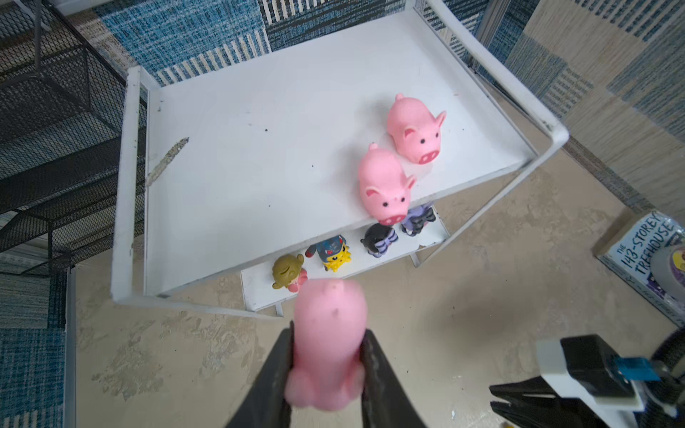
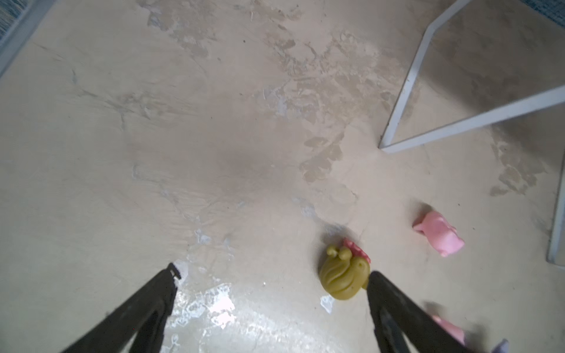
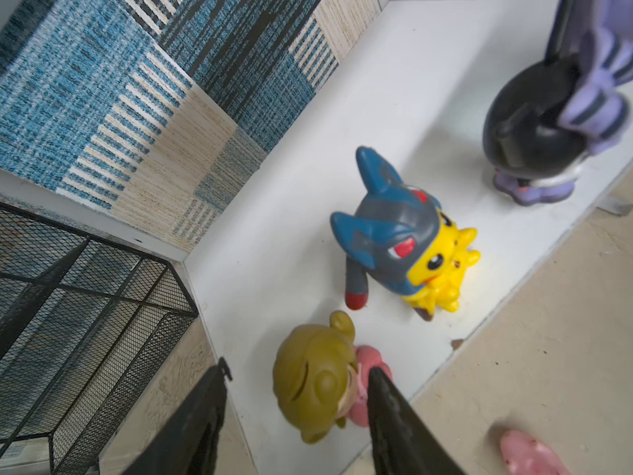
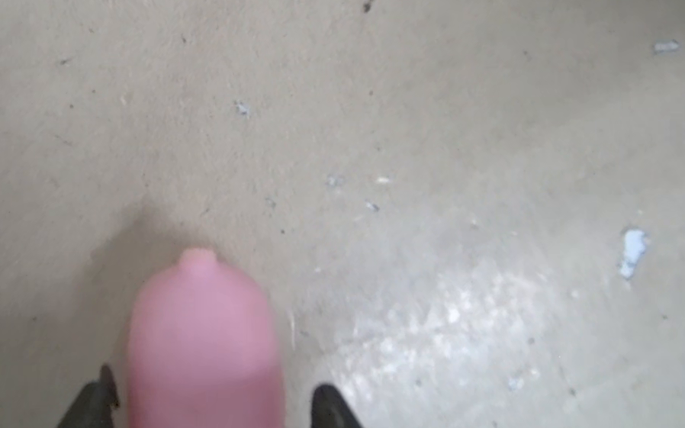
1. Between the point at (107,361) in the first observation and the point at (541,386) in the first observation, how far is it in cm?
68.8
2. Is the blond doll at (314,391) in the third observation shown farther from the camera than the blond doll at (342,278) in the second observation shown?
no
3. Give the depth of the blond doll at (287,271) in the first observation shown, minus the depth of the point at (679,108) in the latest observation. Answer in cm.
13.3
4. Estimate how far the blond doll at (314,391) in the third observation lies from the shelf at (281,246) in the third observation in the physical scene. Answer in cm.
10.9
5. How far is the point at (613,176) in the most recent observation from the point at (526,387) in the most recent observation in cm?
5.1
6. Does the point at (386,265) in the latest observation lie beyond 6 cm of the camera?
yes
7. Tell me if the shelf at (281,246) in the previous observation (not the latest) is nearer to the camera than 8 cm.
no
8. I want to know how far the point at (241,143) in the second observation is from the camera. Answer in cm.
21.9
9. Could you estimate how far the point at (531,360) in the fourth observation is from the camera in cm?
13.9
